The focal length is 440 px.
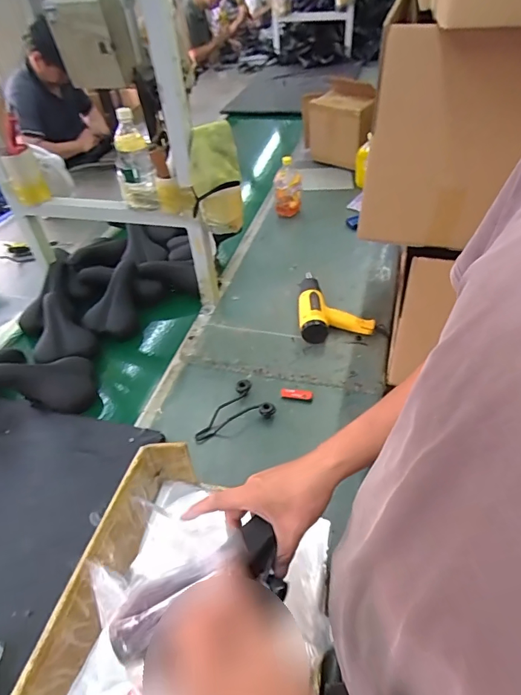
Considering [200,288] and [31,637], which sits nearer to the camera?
[31,637]

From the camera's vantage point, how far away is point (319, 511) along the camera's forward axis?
486 millimetres

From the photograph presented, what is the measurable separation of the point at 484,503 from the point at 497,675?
78 mm

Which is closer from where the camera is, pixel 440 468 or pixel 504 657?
pixel 504 657

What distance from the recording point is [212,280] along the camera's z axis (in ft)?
4.076

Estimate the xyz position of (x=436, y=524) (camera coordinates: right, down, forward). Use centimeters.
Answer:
(10.5, 10.6, 26.2)

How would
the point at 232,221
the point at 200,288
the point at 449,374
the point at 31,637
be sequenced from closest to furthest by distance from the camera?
the point at 449,374 < the point at 31,637 < the point at 232,221 < the point at 200,288

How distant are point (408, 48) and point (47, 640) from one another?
36.63 inches

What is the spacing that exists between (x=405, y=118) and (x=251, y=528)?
643mm

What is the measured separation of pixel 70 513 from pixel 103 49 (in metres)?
1.961

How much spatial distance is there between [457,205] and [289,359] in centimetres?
52.4

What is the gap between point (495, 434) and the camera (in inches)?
8.99

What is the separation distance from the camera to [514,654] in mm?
198

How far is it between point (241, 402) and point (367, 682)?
27.75 inches

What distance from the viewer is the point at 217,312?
1.284 m

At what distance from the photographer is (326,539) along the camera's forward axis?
0.695 m

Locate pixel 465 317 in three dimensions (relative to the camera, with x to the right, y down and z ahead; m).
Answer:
(0.134, -0.020, 0.288)

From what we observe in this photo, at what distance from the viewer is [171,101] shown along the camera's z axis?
38.36 inches

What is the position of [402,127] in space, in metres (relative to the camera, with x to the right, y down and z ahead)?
(0.226, -0.349, 0.699)

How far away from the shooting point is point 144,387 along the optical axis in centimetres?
157.5

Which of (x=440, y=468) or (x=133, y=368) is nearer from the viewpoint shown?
(x=440, y=468)

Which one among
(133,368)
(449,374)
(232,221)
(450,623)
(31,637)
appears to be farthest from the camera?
(133,368)

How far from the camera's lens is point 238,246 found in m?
1.566
